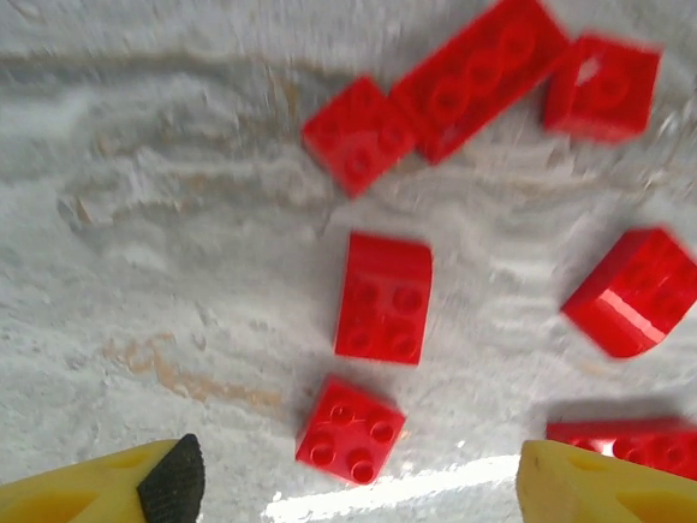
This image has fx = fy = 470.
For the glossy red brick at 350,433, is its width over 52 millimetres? No.
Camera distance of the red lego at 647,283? 182 millimetres.
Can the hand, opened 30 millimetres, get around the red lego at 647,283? No.
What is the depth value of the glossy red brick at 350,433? 173 millimetres.
